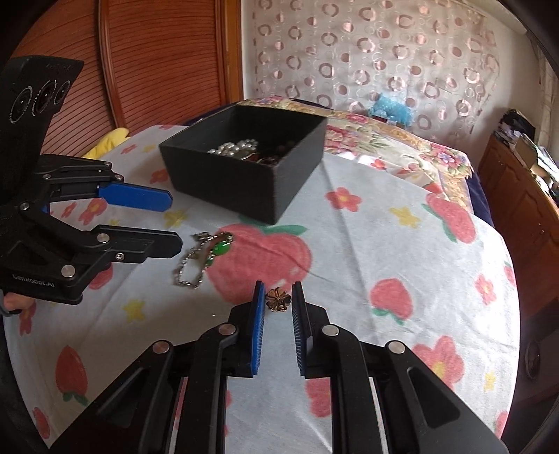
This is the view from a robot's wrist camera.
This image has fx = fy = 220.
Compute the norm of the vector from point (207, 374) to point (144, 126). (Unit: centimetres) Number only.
107.8
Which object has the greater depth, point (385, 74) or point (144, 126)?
point (385, 74)
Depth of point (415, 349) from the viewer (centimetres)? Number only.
10.7
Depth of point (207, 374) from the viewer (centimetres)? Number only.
5.5
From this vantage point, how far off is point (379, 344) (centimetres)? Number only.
11.3
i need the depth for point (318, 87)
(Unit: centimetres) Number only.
163.6
